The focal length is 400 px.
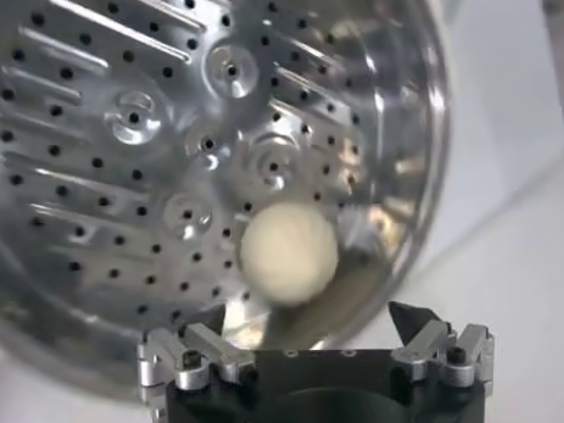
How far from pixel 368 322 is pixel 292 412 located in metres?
0.16

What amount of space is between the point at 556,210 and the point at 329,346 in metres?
0.48

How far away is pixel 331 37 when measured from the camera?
11.64 inches

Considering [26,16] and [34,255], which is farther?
[34,255]

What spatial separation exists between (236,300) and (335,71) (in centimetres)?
19.0

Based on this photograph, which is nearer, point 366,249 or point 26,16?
point 26,16

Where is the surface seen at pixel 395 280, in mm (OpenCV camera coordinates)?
(81, 50, 284)

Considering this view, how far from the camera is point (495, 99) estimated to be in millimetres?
564

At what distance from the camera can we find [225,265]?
306 millimetres

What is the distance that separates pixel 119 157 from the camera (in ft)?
0.86

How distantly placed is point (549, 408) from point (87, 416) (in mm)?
466

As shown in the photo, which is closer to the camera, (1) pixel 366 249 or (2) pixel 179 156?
(2) pixel 179 156

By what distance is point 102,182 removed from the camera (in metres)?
0.26

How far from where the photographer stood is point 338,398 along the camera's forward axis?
131 millimetres

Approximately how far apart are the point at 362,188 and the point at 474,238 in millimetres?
351

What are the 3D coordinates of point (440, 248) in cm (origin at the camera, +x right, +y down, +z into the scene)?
(23.0, 5.3, 57.5)

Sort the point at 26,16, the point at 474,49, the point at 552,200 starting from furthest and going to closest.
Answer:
the point at 552,200 > the point at 474,49 > the point at 26,16

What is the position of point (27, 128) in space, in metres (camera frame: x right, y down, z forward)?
(-0.150, -0.049, 0.239)

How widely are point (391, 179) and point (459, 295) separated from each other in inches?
11.26

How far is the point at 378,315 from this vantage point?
0.28 meters

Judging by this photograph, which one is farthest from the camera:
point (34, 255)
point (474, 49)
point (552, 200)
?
point (552, 200)

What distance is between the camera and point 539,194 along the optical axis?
24.02 inches

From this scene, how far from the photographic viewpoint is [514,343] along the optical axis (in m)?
0.43
